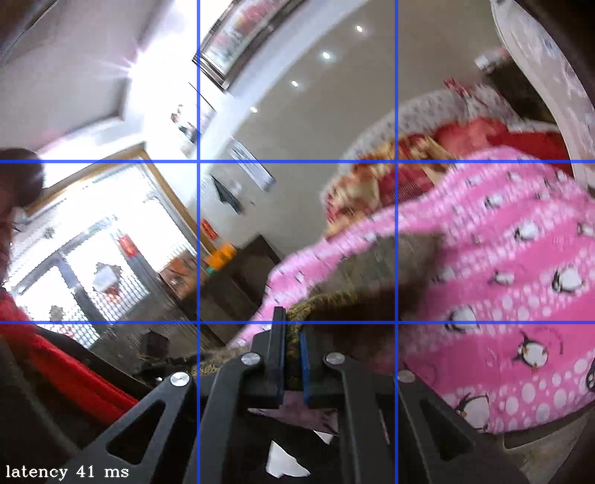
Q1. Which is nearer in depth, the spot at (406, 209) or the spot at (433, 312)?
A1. From the camera's viewpoint, the closer of the spot at (406, 209) and the spot at (433, 312) is the spot at (433, 312).

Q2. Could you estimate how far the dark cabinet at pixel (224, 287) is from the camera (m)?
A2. The dark cabinet at pixel (224, 287) is at a depth of 1.97 m.

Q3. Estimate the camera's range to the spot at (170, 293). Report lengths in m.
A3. The estimated depth of the spot at (170, 293) from the camera is 2.30 m.

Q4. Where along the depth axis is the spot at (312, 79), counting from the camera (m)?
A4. The distance from the camera to the spot at (312, 79) is 1.24 m.

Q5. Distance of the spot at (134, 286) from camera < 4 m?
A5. yes

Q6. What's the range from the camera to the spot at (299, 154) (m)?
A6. Judging by eye, the spot at (299, 154) is 1.63 m from the camera.

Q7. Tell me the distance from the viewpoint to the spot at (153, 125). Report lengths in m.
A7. Judging by eye, the spot at (153, 125) is 2.20 m from the camera.

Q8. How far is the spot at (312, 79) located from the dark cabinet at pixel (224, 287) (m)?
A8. The segment joining the spot at (312, 79) and the dark cabinet at pixel (224, 287) has a length of 1.83 m.

